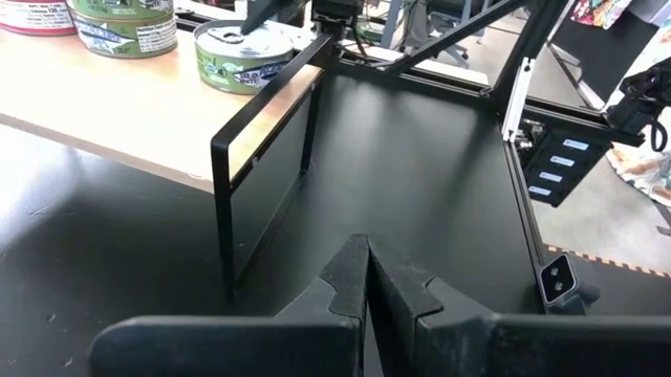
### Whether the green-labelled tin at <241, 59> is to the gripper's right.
No.

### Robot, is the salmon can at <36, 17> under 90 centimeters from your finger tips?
Yes.

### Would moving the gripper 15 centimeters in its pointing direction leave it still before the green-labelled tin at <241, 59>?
Yes.

